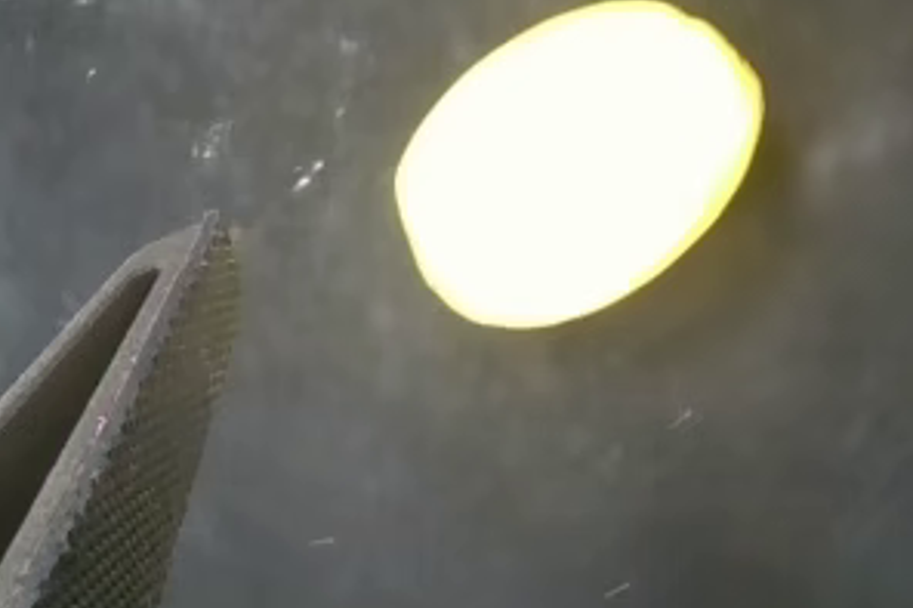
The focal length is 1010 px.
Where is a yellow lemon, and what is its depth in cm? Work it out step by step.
Position in the image: (575, 162)
Endpoints: (441, 296), (709, 27)
Span in the image = sqrt((709 - 441)^2 + (296 - 27)^2) = 380 px
Physical span: about 8.0 cm
Distance = focal length * physical span / span in the image = 1010 * 8.0 / 380 = 21.3 cm
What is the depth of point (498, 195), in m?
0.214
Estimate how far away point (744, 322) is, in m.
0.250
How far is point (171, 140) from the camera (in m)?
0.276
